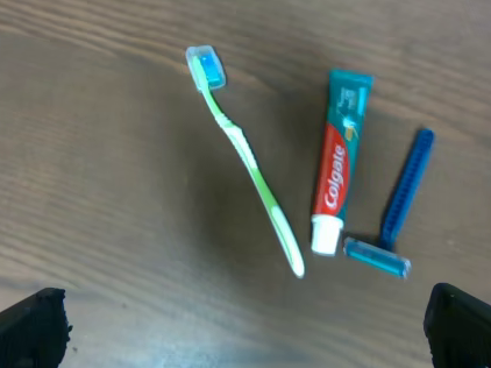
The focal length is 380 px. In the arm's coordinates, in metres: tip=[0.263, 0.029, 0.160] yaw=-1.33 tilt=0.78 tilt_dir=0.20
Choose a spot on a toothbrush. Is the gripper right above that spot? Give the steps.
Toothbrush: at (206, 68)
Where the gripper would land: (227, 301)
Error right in the picture ≈ -0.020 m
Error up in the picture ≈ 0.173 m
Picture right, in the arm's axes = (cos(yaw), sin(yaw)) = (cos(-1.33), sin(-1.33)) = (0.238, -0.971)
Picture up, in the arm's axes = (-sin(yaw), cos(yaw)) = (0.971, 0.238)
Move = error right × picture right + error up × picture up = -0.020 × (0.238, -0.971) + 0.173 × (0.971, 0.238) = (0.163, 0.061) m
Goal = tip + move = (0.263, 0.029) + (0.163, 0.061) = (0.426, 0.090) m
Length of the move = √(0.163² + 0.061²) = 0.174 m
Lined up (within 0.02 m)? 0.174 ≥ 0.02, so no
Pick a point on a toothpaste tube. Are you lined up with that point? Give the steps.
Toothpaste tube: at (350, 84)
Where the gripper would land: (227, 301)
Error right in the picture ≈ 0.095 m
Error up in the picture ≈ 0.163 m
Picture right, in the arm's axes = (cos(yaw), sin(yaw)) = (cos(-1.33), sin(-1.33)) = (0.238, -0.971)
Picture up, in the arm's axes = (-sin(yaw), cos(yaw)) = (0.971, 0.238)
Move = error right × picture right + error up × picture up = 0.095 × (0.238, -0.971) + 0.163 × (0.971, 0.238) = (0.181, -0.053) m
Goal = tip + move = (0.263, 0.029) + (0.181, -0.053) = (0.444, -0.024) m
Length of the move = √(0.181² + (-0.053)²) = 0.189 m
Lined up (within 0.02 m)? 0.189 ≥ 0.02, so no
